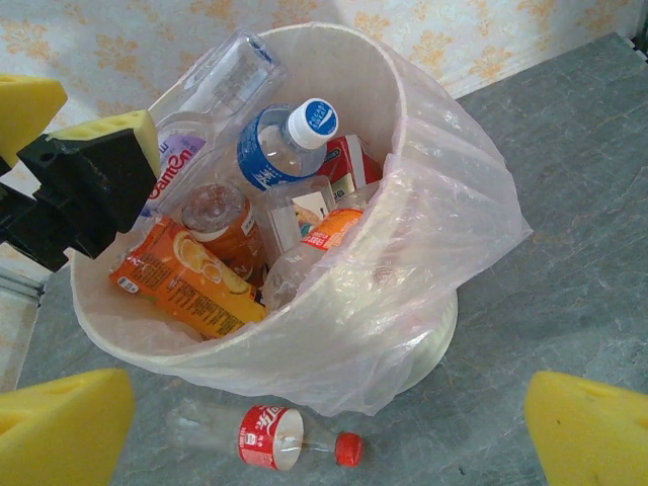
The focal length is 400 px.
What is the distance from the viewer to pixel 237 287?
0.32m

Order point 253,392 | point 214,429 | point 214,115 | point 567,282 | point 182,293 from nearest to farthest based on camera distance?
point 253,392
point 182,293
point 214,115
point 567,282
point 214,429

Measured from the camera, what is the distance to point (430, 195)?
0.655 ft

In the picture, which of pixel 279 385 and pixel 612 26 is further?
pixel 612 26

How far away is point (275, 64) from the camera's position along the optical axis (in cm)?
33.1

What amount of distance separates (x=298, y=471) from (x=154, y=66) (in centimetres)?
52.0

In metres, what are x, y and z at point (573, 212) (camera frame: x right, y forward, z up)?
(0.278, 0.445, 0.031)

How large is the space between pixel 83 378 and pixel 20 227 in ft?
0.48

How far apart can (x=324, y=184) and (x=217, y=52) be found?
0.15 metres

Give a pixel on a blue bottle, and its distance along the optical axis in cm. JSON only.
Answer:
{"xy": [273, 147], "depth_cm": 29.7}

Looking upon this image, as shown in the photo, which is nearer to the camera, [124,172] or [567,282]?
[124,172]

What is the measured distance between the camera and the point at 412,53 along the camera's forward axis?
0.53 metres

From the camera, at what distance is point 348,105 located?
0.34 meters

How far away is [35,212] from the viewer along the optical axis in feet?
0.64

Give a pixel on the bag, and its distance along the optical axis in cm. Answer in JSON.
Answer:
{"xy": [446, 213], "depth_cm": 20.7}

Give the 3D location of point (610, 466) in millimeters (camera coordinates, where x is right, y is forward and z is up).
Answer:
(49, 68, -39)

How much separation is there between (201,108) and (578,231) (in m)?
0.41

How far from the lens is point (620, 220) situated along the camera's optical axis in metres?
0.42

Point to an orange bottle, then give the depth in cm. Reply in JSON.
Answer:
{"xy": [187, 278], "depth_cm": 29.5}

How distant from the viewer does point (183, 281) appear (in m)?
0.29
